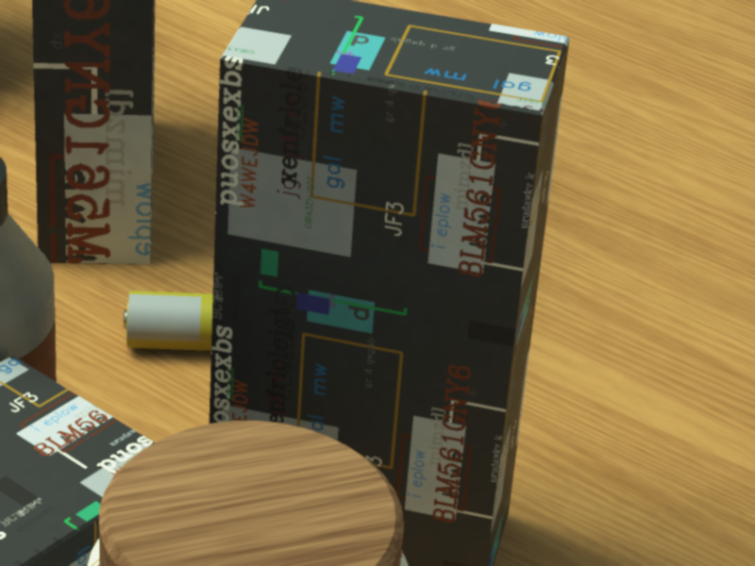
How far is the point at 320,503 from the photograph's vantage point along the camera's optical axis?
50.7 cm

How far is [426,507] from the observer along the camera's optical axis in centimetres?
63.0

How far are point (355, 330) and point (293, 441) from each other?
83mm

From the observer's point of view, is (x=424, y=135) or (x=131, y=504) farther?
(x=424, y=135)

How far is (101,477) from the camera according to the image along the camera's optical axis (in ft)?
1.86

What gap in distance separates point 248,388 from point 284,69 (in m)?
0.10

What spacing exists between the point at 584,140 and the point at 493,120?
30.8cm

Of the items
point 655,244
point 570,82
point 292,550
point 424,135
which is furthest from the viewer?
point 570,82

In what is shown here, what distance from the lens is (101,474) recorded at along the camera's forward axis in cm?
56.9

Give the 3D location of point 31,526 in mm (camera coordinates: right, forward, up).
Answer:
(-84, 552, -59)

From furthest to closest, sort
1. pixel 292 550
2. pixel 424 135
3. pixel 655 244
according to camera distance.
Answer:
1. pixel 655 244
2. pixel 424 135
3. pixel 292 550

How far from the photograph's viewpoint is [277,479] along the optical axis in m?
0.51

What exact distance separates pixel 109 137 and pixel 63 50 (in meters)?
0.04

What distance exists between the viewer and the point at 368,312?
0.60m

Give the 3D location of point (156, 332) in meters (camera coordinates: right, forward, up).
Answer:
(-0.070, 0.724, -0.016)

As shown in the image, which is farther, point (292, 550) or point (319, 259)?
point (319, 259)

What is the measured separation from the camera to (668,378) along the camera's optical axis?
29.15 inches

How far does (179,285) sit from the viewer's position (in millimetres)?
766

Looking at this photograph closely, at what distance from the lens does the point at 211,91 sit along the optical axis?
0.87 meters

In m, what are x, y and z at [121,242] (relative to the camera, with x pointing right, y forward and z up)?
(-0.086, 0.768, 0.014)

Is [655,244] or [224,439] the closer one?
[224,439]

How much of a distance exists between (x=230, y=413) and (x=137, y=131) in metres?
0.15

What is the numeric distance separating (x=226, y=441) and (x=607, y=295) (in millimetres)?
280
